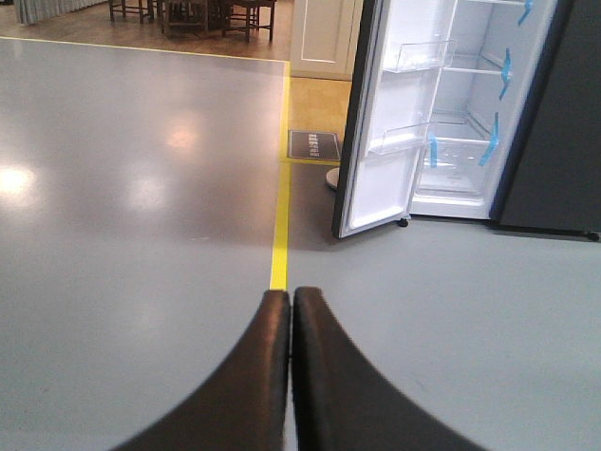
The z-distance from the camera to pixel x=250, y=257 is 1.70 m.
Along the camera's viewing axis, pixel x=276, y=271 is 1.64 m out.
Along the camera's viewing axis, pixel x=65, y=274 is 1.54 m out.
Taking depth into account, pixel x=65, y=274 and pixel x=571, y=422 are 1.52 m apart.
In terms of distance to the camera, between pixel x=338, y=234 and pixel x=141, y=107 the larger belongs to pixel x=141, y=107.
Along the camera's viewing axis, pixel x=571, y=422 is 1.21 m out.
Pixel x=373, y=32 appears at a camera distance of 1.39 m.
